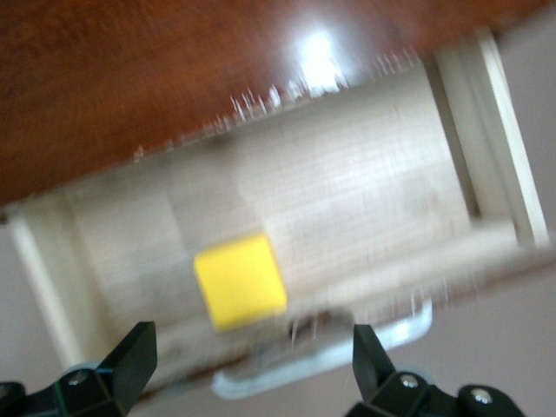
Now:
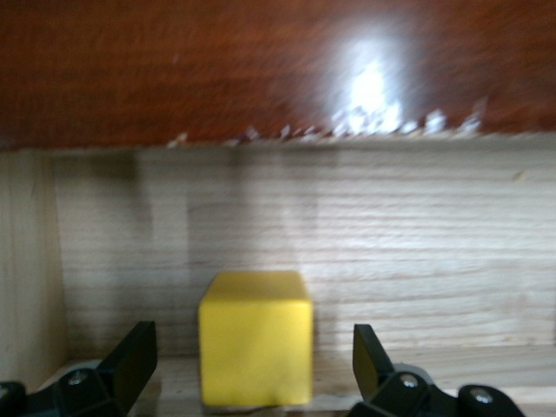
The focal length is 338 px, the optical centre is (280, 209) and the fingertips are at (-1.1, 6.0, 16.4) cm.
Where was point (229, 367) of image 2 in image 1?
[227, 301]
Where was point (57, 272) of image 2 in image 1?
[97, 280]
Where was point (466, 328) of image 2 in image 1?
[401, 238]
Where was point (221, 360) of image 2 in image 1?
[221, 298]
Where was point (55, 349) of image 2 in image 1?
[108, 336]
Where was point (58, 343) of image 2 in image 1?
[110, 331]
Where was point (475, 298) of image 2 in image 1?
[400, 212]
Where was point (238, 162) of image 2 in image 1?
[194, 162]
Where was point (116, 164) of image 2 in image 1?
[113, 191]
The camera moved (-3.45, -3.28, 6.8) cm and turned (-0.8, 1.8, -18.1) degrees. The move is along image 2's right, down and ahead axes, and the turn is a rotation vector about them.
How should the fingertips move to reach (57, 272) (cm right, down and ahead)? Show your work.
Same point in image 1: (97, 280)
Lens distortion: small
Corrected for the turn = (97, 280) rotated by (0.8, -1.8, 18.1) degrees = (71, 213)
Parallax in y = 213 - 272 = -59 px
Pixels from centre = 213 - 209 = 4 px
Depth = (focal length × move down - pixels from centre × move ahead) / parallax = (338 × (-3.28) - 4 × 6.8) / (-59) = (-1108.64 - 27.2) / (-59) = -1135.84 / (-59) = 19.3 cm
Right of the camera ≈ -12.9 cm
Down from the camera ≈ 3.6 cm
From the fingertips = (right, down, depth) - fingertips = (-12.9, 3.6, 19.3) - (-1.1, 6.0, 16.4) = (-11.8, -2.4, 2.9) cm
Between the fingers? no
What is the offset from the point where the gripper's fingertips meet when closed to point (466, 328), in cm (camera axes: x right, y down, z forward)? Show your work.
Same point in image 1: (401, 238)
Lens distortion: small
Corrected for the turn = (401, 238) rotated by (0.8, -1.8, 18.1) degrees = (375, 267)
Parallax in x = 375 - 466 = -91 px
Pixels from centre = 375 - 280 = 95 px
Depth = (focal length × move right - pixels from centre × move ahead) / parallax = (338 × (-3.45) - 95 × 6.8) / (-91) = (-1166.1 - 646) / (-91) = -1812.1 / (-91) = 19.9 cm
Right of the camera ≈ 11.1 cm
Down from the camera ≈ 7.1 cm
From the fingertips = (right, down, depth) - fingertips = (11.1, 7.1, 19.9) - (-1.1, 6.0, 16.4) = (12.2, 1.1, 3.5) cm
Between the fingers? no
